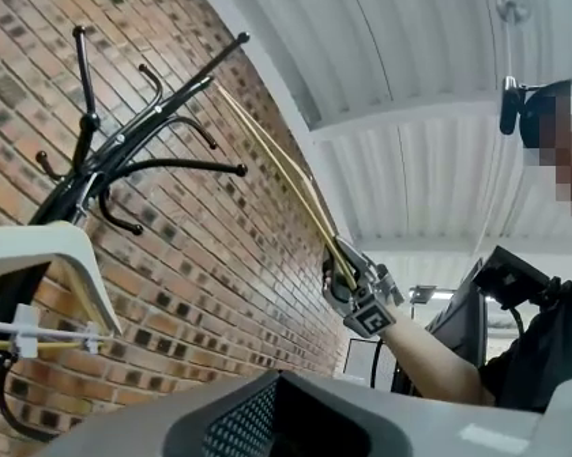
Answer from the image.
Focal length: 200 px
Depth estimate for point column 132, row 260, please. In this image, the depth of point column 132, row 260 is roughly 46 centimetres.
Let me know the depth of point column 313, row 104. Point column 313, row 104 is at a depth of 149 centimetres.
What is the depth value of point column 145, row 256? Point column 145, row 256 lies at roughly 49 centimetres from the camera.
